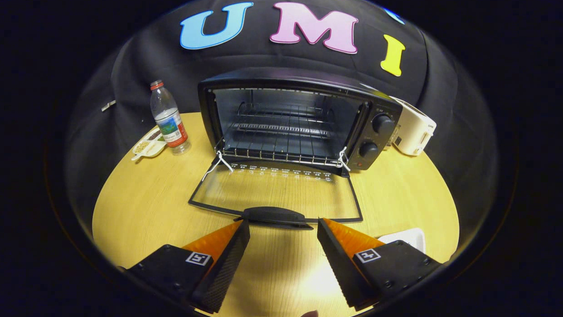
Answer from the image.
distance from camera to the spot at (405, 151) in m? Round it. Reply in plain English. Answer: Its depth is about 0.35 m.
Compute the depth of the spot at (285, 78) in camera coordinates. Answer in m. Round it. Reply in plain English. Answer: It's 0.17 m away.
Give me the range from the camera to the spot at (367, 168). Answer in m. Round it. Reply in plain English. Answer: Roughly 0.27 m from the viewpoint.
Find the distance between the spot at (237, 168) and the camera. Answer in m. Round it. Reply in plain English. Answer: I'd estimate 0.29 m.
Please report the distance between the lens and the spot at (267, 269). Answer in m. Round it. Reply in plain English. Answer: 0.16 m or so.
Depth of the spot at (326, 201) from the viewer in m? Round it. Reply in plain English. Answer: It's 0.25 m away.
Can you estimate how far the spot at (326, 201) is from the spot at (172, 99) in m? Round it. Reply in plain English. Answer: About 0.41 m.
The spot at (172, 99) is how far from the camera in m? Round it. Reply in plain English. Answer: Maybe 0.24 m.
